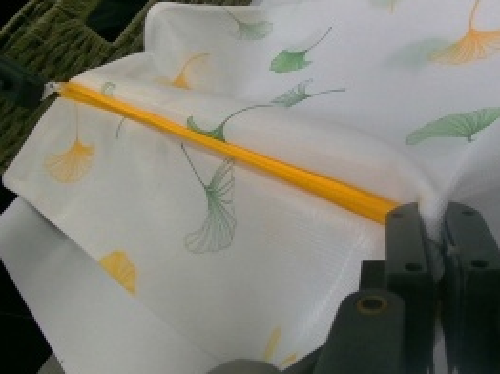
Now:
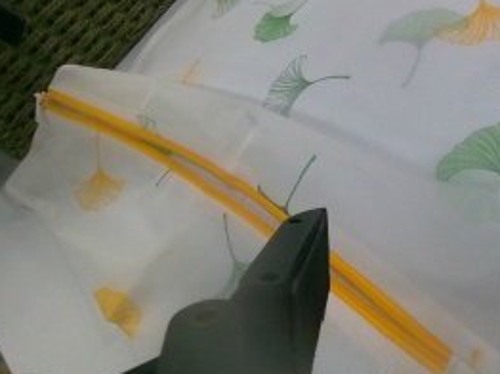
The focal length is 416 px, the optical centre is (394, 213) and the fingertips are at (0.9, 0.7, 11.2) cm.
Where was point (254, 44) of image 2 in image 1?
[270, 74]
